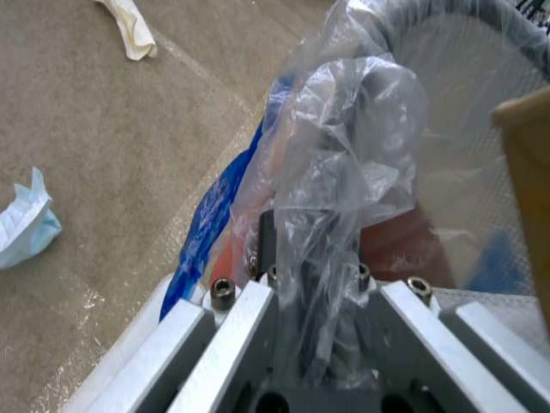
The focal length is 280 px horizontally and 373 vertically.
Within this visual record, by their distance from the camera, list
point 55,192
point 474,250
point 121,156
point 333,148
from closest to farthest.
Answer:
point 333,148 < point 474,250 < point 55,192 < point 121,156

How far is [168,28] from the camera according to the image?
821 millimetres

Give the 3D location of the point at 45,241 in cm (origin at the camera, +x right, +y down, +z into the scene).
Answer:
(-32.2, 3.7, 38.6)

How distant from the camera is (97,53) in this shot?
0.642 metres

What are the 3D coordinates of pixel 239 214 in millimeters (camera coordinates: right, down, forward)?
(-18, 3, 138)

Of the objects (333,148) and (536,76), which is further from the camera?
(536,76)

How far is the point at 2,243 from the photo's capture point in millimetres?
355

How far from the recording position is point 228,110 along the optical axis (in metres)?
0.742

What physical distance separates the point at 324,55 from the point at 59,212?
1.574 ft

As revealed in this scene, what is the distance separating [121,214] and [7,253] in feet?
0.501

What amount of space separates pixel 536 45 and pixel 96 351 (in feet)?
1.552

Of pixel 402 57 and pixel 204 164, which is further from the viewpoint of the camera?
pixel 204 164

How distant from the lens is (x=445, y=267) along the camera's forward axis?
0.214 meters

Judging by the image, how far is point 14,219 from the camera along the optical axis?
38.3 cm

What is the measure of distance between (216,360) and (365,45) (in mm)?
96

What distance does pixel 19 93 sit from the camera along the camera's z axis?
50.3 centimetres

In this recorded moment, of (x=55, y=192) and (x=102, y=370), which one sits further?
(x=55, y=192)

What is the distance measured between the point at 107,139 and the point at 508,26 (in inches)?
23.30

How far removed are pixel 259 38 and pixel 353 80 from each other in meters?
1.048

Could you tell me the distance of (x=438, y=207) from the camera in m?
0.205

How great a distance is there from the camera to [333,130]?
0.105 meters

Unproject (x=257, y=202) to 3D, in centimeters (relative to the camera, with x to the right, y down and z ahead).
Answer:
(-0.8, -0.1, 13.0)

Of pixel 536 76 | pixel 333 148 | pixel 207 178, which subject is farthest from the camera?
pixel 207 178
